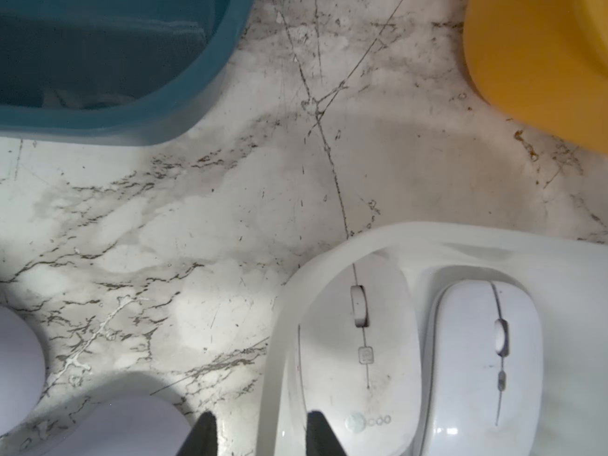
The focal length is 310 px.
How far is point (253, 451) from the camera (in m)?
0.162
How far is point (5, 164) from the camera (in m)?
0.141
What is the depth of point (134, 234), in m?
0.149
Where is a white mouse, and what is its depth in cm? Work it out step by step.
Location: (357, 335)
Edges: (300, 371), (420, 354)
Span in the image = sqrt((420 - 300)^2 + (371 - 354)^2) = 121 px
Physical span: about 5.3 cm
Depth = focal length * physical span / span in the image = 310 * 5.3 / 121 = 13.6 cm
